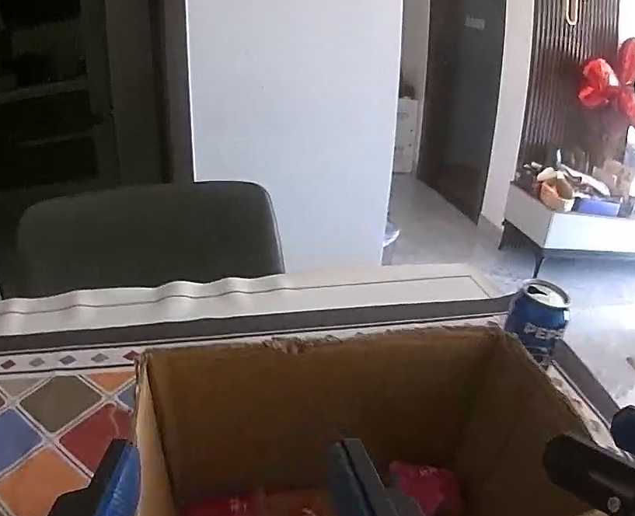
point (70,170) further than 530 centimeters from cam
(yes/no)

no

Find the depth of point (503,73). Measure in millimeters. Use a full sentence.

Point (503,73) sits 2420 millimeters from the camera.

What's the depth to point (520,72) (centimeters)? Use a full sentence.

The range from the camera to point (520,72) is 228.0 centimeters.

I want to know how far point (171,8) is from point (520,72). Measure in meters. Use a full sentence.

The vector from point (171,8) to point (520,72) has a length of 1.925 meters.

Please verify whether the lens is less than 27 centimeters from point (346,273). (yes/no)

no

